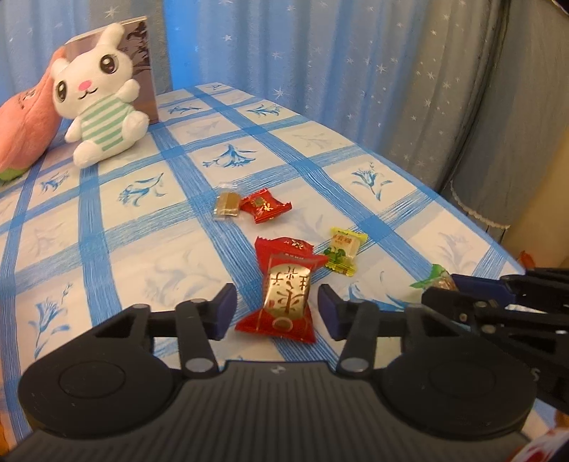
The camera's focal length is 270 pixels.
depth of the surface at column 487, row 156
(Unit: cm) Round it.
~77 centimetres.

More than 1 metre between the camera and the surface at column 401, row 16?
Nope.

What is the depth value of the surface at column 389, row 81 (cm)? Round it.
~73 centimetres.

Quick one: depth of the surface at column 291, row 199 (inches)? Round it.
~10 inches.

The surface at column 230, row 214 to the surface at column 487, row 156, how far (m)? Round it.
~1.05 metres.

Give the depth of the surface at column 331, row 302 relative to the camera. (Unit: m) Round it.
~0.11 metres.

